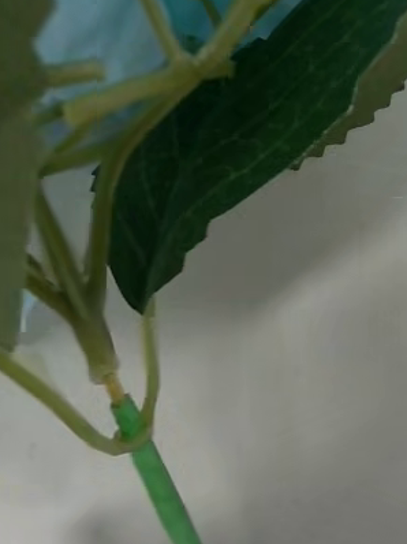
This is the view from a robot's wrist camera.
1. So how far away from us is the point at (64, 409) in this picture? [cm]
approx. 12.2 centimeters
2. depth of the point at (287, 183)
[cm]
approx. 12.1 centimeters
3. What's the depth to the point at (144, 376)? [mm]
approx. 122 millimeters
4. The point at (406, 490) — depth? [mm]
approx. 127 millimeters
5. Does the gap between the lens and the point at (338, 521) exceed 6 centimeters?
yes
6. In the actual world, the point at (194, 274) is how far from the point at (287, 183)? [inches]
approx. 1.1 inches
